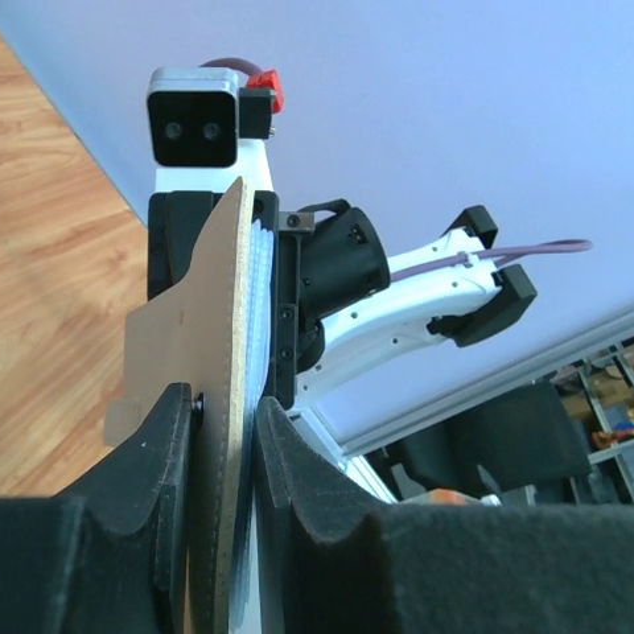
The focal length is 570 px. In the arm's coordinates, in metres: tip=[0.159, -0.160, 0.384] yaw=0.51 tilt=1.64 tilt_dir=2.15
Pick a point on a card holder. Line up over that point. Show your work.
Card holder: at (222, 304)
Going straight down, the gripper lands: left of the image
Gap right in the image ≈ -0.023 m, ignoring height (the point only appears right of the landing spot because of the viewpoint)
Gap up in the image ≈ 0.002 m
Image right, in the arm's axes = (cos(yaw), sin(yaw)) = (cos(0.51), sin(0.51)) = (0.873, 0.488)
Image up, in the arm's axes = (-sin(yaw), cos(yaw)) = (-0.488, 0.873)
Move = gap right × image right + gap up × image up = -0.023 × (0.873, 0.488) + 0.002 × (-0.488, 0.873) = (-0.021, -0.009) m
Target = tip + move = (0.159, -0.160) + (-0.021, -0.009) = (0.138, -0.169) m
Distance to move = √((-0.021)² + (-0.009)²) = 0.023 m
Already lined up (within 0.02 m)? 0.023 ≥ 0.02, so no
